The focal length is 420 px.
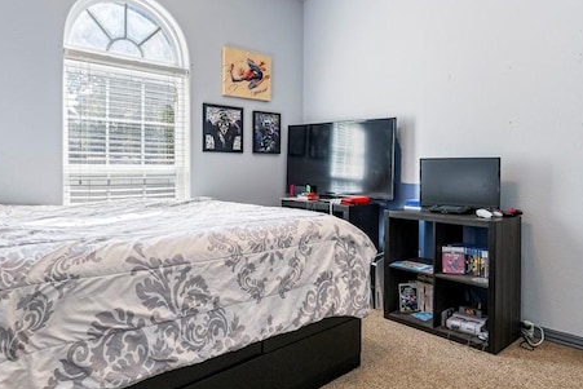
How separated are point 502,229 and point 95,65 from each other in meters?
2.90

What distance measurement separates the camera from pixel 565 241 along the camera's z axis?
2.53 metres

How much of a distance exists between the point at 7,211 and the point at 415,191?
2696 mm

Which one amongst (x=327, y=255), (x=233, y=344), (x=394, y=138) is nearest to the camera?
(x=233, y=344)

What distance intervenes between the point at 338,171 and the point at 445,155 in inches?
35.3

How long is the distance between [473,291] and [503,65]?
1539 mm

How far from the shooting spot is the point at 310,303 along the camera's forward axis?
186 centimetres

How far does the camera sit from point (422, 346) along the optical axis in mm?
2507

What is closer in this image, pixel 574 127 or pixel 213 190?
pixel 574 127

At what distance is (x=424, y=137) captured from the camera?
10.4 feet

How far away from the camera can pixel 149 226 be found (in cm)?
169

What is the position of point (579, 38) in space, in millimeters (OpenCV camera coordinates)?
(1705, -926, 2405)

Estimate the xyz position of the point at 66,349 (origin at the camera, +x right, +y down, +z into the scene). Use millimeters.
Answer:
(-623, 428, 1180)

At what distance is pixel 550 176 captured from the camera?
257 centimetres

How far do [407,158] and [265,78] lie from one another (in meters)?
1.49

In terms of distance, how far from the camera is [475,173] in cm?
269

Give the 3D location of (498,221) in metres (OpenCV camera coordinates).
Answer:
(1.20, 0.15, 2.41)

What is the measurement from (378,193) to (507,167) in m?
0.94

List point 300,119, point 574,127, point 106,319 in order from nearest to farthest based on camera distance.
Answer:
point 106,319
point 574,127
point 300,119

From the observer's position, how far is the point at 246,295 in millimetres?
1613

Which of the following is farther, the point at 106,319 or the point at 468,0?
the point at 468,0

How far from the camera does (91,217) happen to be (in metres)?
2.15

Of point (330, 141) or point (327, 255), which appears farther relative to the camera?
point (330, 141)
